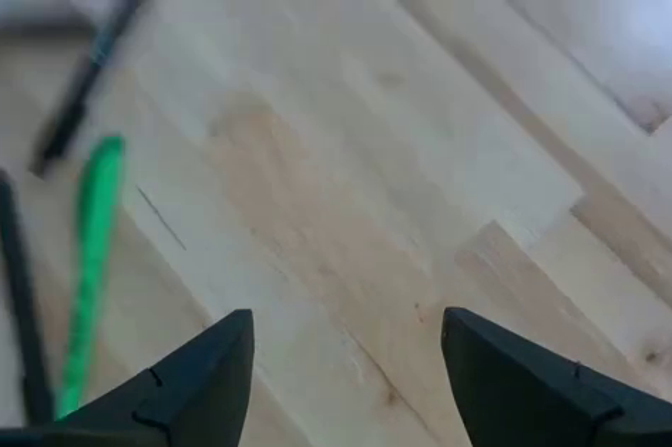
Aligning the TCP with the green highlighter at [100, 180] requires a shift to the left.
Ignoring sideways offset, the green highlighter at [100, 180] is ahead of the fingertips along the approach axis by 0.13 metres.
